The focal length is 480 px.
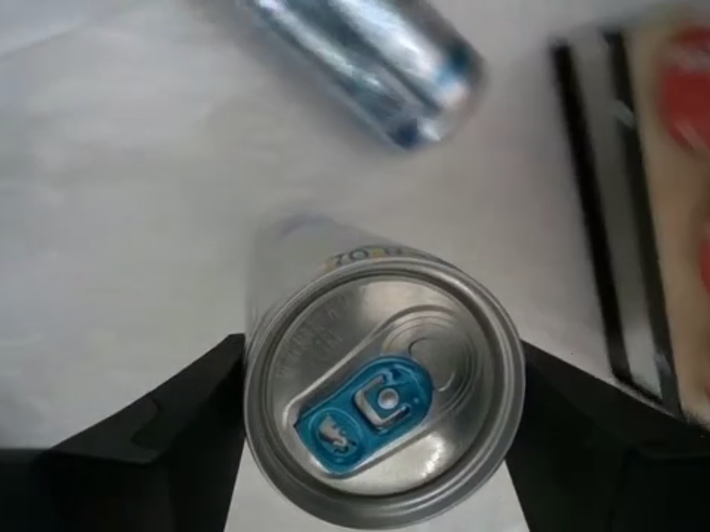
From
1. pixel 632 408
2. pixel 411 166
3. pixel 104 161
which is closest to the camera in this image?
pixel 632 408

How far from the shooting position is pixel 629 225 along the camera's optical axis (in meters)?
0.243

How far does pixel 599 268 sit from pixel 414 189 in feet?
0.385

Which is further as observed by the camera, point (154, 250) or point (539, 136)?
point (539, 136)

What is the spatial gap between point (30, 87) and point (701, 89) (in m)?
0.264

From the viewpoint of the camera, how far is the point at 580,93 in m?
0.240

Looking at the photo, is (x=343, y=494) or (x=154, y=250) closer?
(x=343, y=494)

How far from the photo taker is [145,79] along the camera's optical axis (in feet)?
0.667

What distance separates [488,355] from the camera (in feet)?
0.301

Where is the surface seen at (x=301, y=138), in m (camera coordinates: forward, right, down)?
(0.228, -0.026, -0.061)

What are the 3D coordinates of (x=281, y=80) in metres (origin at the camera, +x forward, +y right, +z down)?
(0.218, -0.034, -0.085)

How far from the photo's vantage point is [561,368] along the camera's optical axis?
0.284ft

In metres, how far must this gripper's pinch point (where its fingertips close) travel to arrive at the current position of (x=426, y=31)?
0.127

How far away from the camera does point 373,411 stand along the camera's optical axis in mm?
89

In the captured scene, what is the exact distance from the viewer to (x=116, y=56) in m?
0.198

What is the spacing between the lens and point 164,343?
0.240 m

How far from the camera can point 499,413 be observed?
0.295 feet

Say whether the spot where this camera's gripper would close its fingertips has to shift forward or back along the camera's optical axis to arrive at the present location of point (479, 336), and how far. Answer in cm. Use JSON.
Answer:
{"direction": "back", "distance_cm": 1.8}

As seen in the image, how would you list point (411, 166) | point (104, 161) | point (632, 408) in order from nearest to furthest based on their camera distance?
point (632, 408), point (104, 161), point (411, 166)

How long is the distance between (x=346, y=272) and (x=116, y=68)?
0.175 m

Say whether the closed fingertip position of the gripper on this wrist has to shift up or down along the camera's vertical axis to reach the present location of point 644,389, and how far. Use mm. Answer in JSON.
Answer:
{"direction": "down", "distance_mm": 49}

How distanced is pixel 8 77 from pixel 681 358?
334 mm

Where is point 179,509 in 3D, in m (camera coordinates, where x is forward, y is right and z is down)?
(0.060, -0.023, 0.032)

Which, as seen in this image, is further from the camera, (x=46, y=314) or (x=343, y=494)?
(x=46, y=314)

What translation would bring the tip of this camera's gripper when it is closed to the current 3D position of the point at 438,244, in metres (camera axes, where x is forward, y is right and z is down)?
(0.151, 0.043, -0.032)

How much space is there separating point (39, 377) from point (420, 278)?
0.229 meters

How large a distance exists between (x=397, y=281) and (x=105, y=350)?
0.203m
